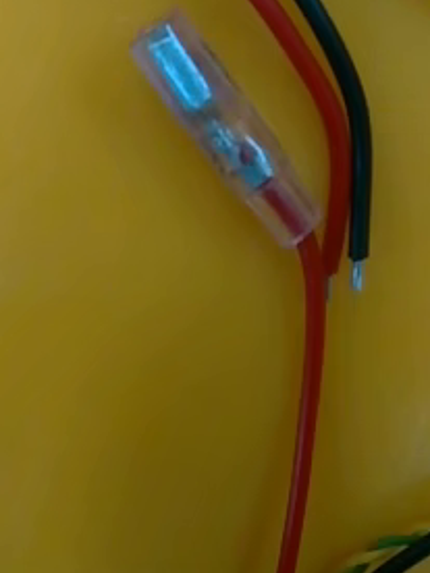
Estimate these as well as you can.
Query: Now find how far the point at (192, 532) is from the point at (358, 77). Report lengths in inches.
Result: 2.1 in
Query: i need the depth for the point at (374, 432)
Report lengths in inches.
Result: 3.5 in
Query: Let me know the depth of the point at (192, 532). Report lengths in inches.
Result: 3.7 in
